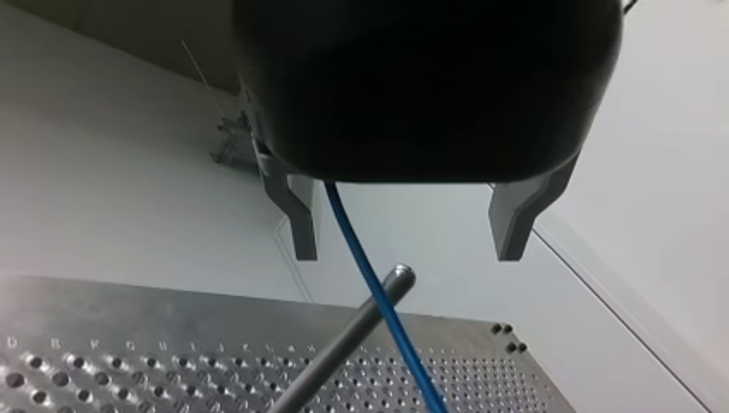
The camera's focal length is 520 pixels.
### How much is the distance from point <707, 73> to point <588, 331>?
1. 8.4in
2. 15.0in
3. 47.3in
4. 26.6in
4

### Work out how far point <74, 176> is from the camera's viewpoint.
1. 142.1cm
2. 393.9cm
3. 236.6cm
1

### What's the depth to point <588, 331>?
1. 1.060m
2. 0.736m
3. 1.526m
1

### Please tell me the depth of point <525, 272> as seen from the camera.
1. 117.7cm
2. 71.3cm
1

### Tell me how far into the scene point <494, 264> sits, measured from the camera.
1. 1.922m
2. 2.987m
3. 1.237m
3

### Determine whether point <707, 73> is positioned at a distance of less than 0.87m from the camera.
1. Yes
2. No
2

